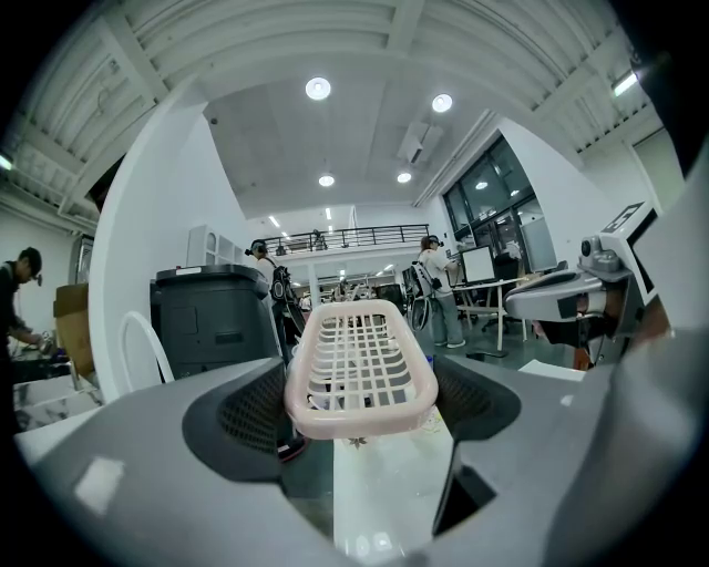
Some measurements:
farther from lens, the spot at pixel x=350, y=251 or the spot at pixel x=474, y=318: The spot at pixel x=350, y=251.
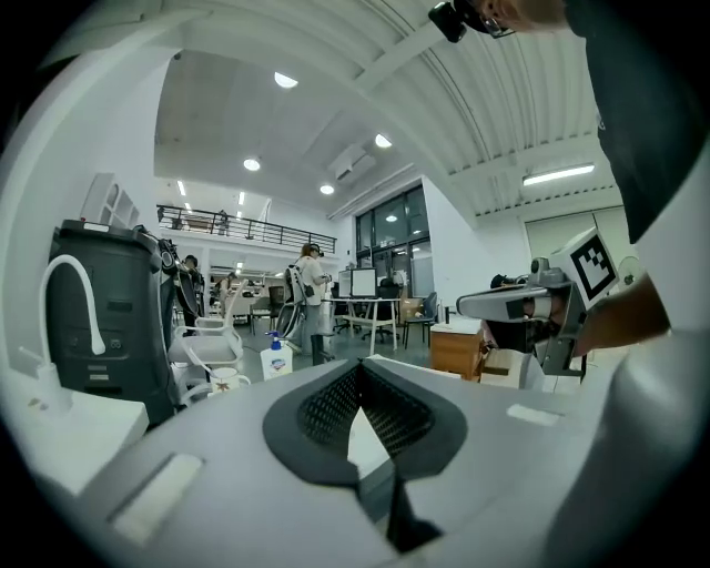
farther from lens, the spot at pixel x=408, y=249 or the spot at pixel x=458, y=322: The spot at pixel x=408, y=249.
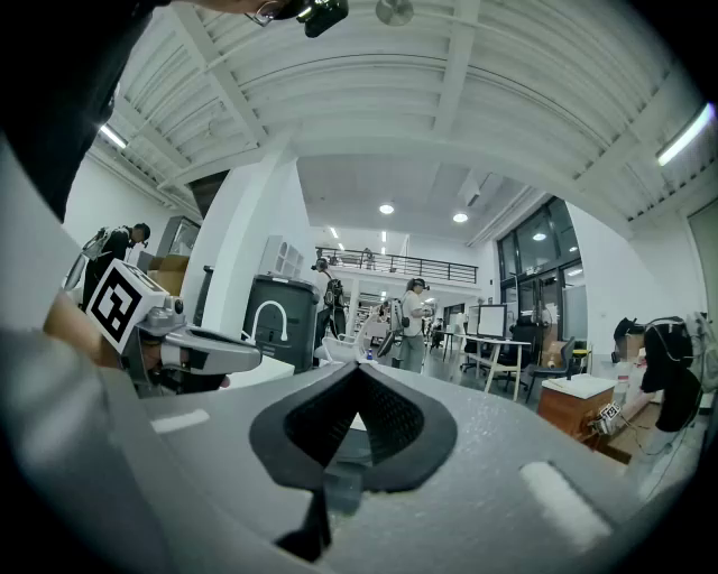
farther from lens, the spot at pixel x=475, y=357 or the spot at pixel x=487, y=279: The spot at pixel x=487, y=279.
